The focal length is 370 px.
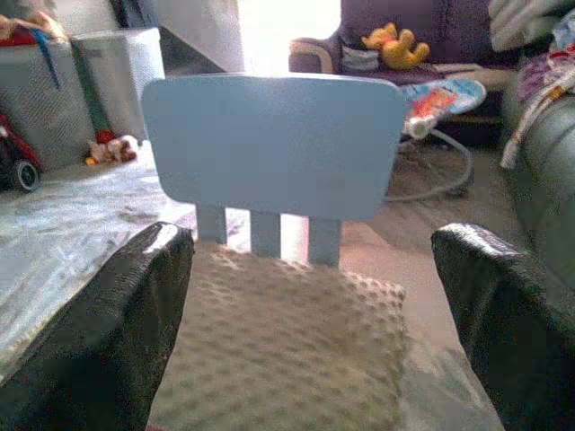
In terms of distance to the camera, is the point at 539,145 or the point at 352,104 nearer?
the point at 352,104

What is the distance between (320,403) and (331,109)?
0.330m

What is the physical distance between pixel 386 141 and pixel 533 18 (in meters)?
1.323

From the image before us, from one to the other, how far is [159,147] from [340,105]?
272 mm

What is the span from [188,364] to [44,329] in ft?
1.147

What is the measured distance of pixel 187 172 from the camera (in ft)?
1.793

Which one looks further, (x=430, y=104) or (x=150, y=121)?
(x=430, y=104)

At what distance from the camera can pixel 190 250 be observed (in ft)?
0.339

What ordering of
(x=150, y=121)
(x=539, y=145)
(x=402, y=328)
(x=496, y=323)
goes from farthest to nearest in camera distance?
(x=539, y=145)
(x=150, y=121)
(x=402, y=328)
(x=496, y=323)

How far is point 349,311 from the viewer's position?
43.9 centimetres

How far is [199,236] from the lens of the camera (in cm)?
58.6

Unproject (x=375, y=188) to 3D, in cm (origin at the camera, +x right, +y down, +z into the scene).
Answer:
(11.2, -3.1, 48.3)

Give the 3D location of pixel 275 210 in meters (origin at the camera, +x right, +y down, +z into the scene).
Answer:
(-0.022, -0.001, 0.534)

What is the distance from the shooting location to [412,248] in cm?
115.1

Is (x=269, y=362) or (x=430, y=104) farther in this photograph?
(x=430, y=104)

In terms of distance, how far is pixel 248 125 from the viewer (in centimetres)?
49.6

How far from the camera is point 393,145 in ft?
1.503

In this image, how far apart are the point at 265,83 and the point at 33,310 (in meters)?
0.966

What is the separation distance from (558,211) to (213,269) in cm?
77.7

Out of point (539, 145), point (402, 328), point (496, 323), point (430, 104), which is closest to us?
point (496, 323)

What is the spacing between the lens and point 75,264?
1163 mm

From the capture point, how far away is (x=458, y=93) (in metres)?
1.383

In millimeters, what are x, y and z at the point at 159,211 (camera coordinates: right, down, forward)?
(-502, 0, 1409)
